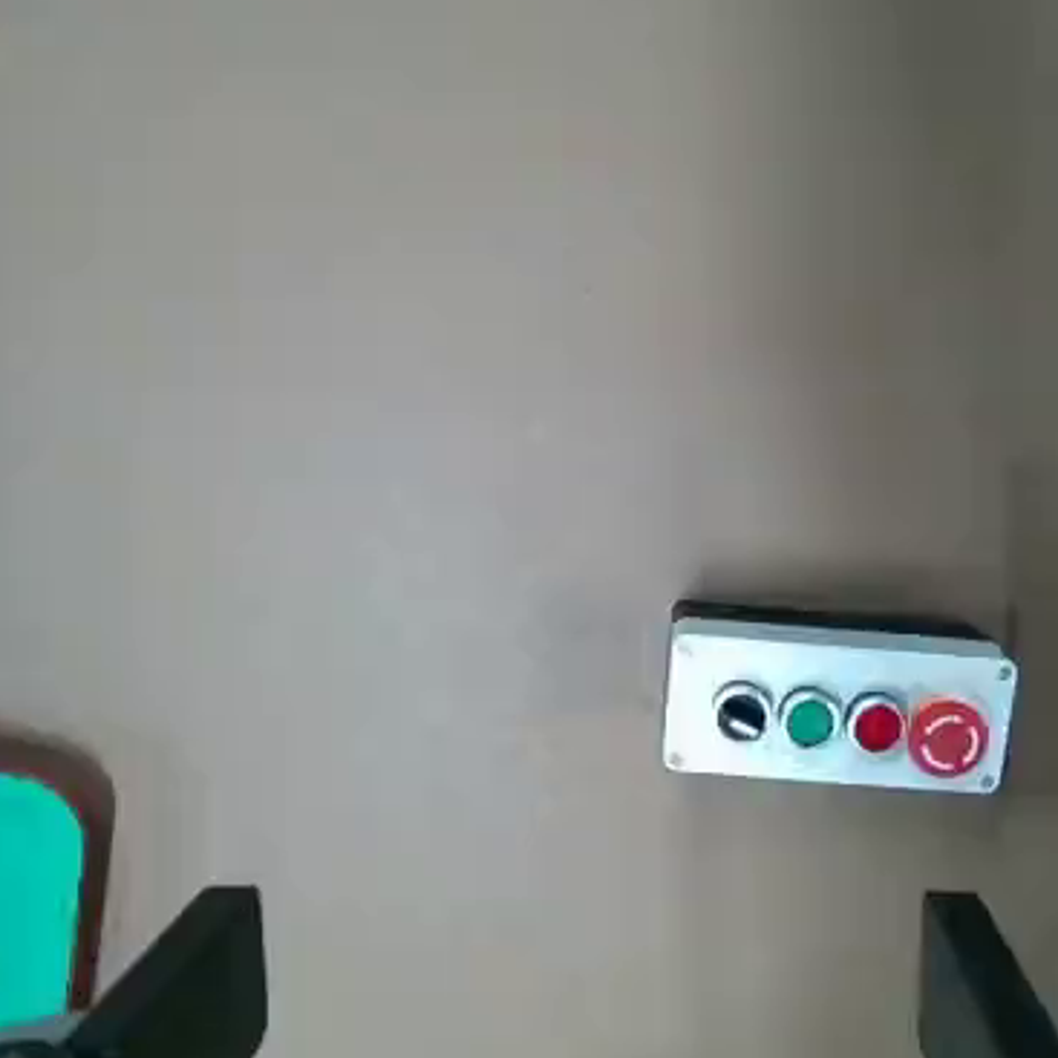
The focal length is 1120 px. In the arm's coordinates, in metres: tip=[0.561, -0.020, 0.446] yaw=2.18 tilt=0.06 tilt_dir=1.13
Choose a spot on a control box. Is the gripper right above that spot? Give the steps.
Control box: at (840, 701)
Spot straight below the gripper: (632, 492)
Error right in the image ≈ 0.100 m
Error up in the image ≈ -0.096 m
Image right, in the arm's axes = (cos(yaw), sin(yaw)) = (cos(2.18), sin(2.18)) = (-0.572, 0.820)
Image up, in the arm's axes = (-sin(yaw), cos(yaw)) = (-0.820, -0.572)
Move = error right × image right + error up × image up = 0.100 × (-0.572, 0.820) + (-0.096) × (-0.820, -0.572) = (0.022, 0.137) m
New position = tip + move = (0.561, -0.020) + (0.022, 0.137) = (0.583, 0.117) m
Length of the move = √(0.022² + 0.137²) = 0.139 m
Lined up (within 0.02 m)? 0.139 ≥ 0.02, so no
